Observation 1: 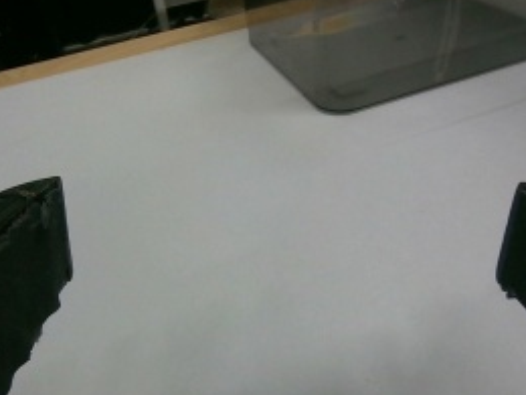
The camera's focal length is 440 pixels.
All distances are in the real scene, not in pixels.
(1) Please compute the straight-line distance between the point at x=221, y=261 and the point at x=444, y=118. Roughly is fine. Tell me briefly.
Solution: Close to 18 centimetres.
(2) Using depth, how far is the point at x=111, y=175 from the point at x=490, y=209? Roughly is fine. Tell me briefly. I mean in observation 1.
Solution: 21 centimetres or so.
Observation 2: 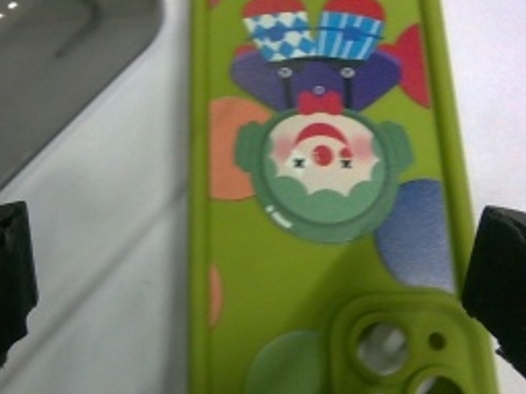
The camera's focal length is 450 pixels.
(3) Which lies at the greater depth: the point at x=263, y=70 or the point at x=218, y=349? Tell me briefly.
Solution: Farther: the point at x=263, y=70
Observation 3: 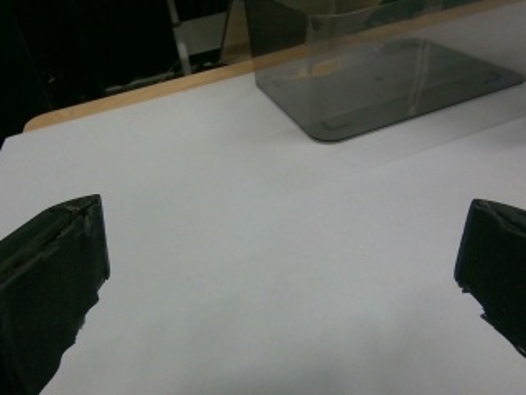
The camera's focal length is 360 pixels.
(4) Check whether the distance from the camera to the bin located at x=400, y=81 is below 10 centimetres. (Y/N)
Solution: N
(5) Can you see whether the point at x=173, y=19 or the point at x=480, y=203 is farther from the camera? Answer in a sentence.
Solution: The point at x=173, y=19 lies farther out.
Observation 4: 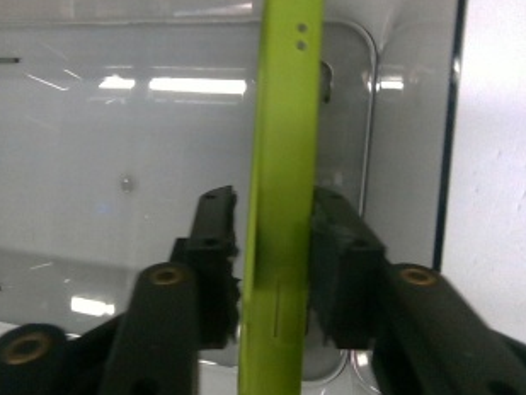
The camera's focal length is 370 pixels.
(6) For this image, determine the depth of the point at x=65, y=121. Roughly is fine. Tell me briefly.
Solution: Estimated at 19 centimetres.
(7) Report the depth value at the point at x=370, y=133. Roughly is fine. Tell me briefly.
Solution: 17 centimetres or so.
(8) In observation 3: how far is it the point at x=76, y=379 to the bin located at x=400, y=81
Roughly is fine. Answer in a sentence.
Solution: The distance is about 29 centimetres.
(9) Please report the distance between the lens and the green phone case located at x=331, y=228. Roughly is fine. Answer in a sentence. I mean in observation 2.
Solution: The camera is 12 centimetres from the green phone case located at x=331, y=228.
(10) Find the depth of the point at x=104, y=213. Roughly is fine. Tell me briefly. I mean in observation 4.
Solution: Depth: 18 centimetres.
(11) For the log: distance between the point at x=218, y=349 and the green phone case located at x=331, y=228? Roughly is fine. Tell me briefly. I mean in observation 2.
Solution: roughly 4 centimetres
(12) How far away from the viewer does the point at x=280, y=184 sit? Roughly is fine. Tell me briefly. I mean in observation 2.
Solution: About 12 centimetres from the camera.
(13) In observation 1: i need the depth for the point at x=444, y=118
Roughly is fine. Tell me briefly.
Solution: Estimated at 29 centimetres.
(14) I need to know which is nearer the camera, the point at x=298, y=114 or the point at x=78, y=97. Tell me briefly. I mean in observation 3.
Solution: Should be the point at x=298, y=114.
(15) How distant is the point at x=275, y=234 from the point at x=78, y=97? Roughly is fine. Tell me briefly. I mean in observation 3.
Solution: Around 162 centimetres, point to point.
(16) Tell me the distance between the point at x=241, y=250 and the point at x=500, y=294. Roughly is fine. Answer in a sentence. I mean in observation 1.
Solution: It's about 11 centimetres.
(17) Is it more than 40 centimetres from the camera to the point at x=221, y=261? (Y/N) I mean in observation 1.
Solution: N
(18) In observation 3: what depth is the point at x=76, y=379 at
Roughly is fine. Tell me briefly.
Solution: Somewhere near 17 centimetres.
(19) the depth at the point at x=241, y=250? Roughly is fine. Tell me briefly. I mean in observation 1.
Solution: Somewhere near 22 centimetres.
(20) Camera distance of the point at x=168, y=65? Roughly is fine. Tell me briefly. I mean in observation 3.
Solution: Roughly 167 centimetres from the viewpoint.
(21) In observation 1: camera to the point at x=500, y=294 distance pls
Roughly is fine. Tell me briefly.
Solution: 19 centimetres or so.
